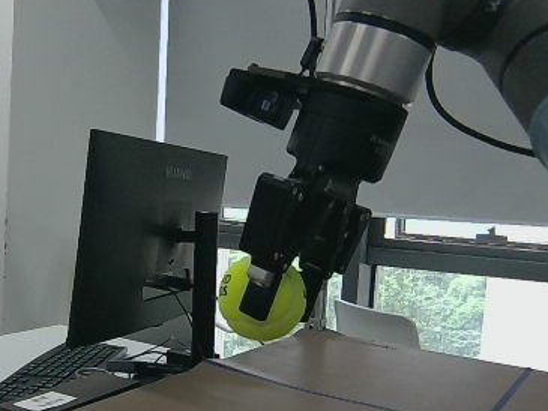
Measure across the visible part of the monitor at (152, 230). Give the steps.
Physical size ≈ 31.1 cm
Opposite edges: (141, 329), (162, 143)
Size in pixels = √((162 − 141)² + (329 − 143)²) = 187 px
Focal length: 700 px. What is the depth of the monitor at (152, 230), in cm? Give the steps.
Distance = focal length × physical size ÷ size in pixels = 700 × 31.1 ÷ 187 = 116.4 cm
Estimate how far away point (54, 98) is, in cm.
246.7
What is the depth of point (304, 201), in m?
0.480
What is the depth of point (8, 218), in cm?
232.4
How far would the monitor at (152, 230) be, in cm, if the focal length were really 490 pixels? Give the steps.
Distance = focal length × physical size ÷ size in pixels = 490 × 31.1 ÷ 187 = 81.5 cm
